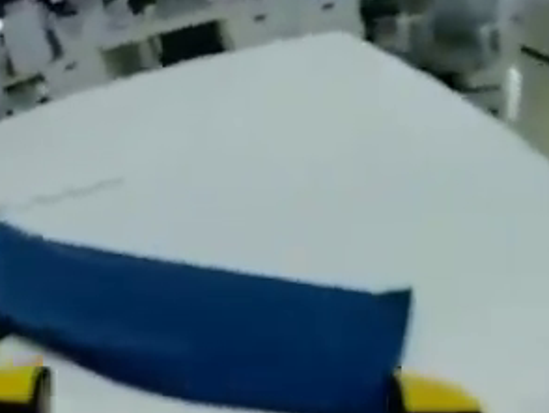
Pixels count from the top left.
Q: Is the blue sleeve at (193,333) farther from the camera than the spot at pixel (140,34)?
A: No
Q: Depth-wise, how much farther is the spot at pixel (193,159) than the spot at pixel (450,290)? (Unit: millimeters) Roughly is fine. Number only.
A: 220
Q: Can you estimate how far the spot at pixel (167,264) is from the blue sleeve at (193,333)? (Unit: millimeters) Roughly is fine. Number only.
A: 77
Q: Does the spot at pixel (137,116) appear closer to the camera than the spot at pixel (167,264) in this picture?
A: No
Q: Can you tell how far the spot at pixel (480,367) is from the camera? (Unit: millimeters) Roughly is fine. Number only.
A: 183
Q: Can you tell if the spot at pixel (295,253) is more than 130 mm away from the camera?
A: Yes
Q: need distance the spot at pixel (295,253) to the spot at pixel (137,116)
(Unit: millimeters) Roughly is fine. Number only.
A: 472
